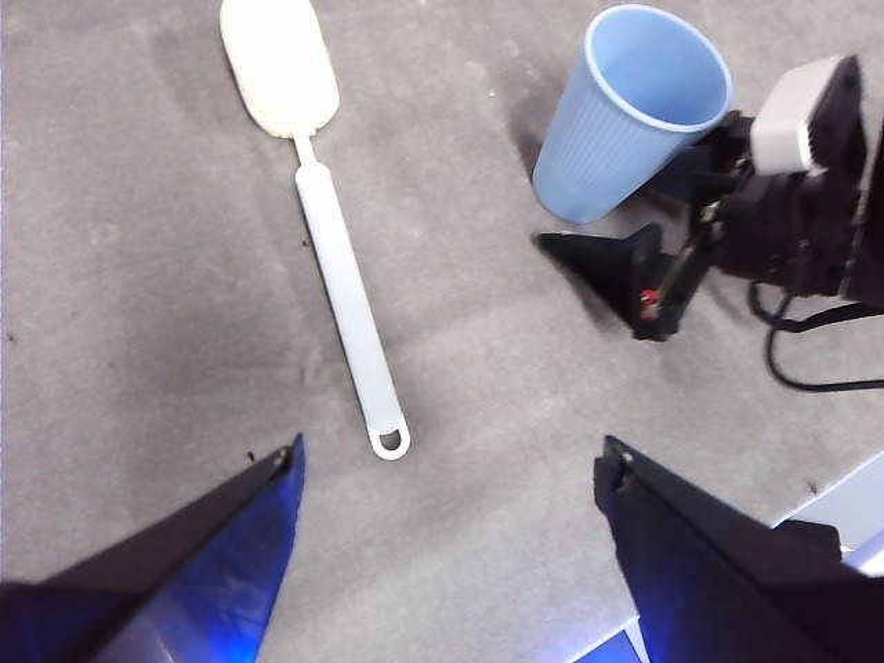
[request] Say the cup located at column 649, row 83 is blown rightward. Does it drift toward the edge or the middle of the image?
[reply] the edge
[request] With pixel x increasing to the right, is the image centre's x minus the cup located at column 649, row 83's x-coordinate negative or positive?
[reply] negative
[request] With y growing downward, would a filter keeping objects whose y is smaller than the y of the handle located at column 384, row 421 keep the cup located at column 649, row 83?
[reply] yes
